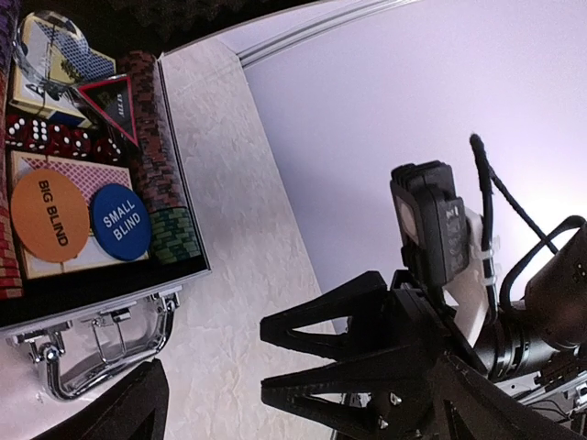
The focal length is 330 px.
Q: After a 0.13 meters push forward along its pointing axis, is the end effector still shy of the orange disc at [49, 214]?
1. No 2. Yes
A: 1. No
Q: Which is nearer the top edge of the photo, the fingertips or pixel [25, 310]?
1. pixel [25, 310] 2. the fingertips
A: 1. pixel [25, 310]
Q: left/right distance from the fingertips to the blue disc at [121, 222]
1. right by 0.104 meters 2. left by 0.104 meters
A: 2. left by 0.104 meters
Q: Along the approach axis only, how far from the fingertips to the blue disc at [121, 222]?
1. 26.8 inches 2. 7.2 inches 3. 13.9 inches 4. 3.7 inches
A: 4. 3.7 inches
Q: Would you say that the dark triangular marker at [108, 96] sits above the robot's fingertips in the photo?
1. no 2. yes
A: 2. yes
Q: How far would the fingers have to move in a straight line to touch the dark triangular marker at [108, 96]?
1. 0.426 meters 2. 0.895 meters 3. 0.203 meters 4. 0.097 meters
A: 3. 0.203 meters
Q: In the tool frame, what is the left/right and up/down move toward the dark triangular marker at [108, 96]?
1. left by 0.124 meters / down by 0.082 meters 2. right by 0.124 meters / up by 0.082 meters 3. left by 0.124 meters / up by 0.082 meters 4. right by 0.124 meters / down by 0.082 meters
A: 3. left by 0.124 meters / up by 0.082 meters
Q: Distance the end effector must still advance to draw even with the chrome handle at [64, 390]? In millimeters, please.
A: 6 millimeters
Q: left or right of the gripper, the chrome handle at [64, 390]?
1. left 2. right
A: 1. left
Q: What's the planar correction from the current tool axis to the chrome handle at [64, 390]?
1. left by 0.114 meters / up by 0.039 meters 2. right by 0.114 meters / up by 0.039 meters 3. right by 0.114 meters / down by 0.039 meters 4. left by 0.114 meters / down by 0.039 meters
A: 4. left by 0.114 meters / down by 0.039 meters
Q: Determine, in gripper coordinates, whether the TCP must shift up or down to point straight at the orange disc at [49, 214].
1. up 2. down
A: 1. up
